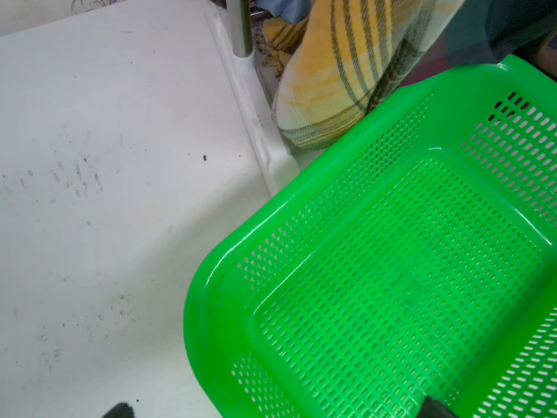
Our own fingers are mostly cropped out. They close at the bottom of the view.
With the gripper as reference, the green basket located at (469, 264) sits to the right.
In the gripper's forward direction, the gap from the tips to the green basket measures 0.21 meters.
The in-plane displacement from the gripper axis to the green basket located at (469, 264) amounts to 0.20 meters to the right and 0.06 meters down.
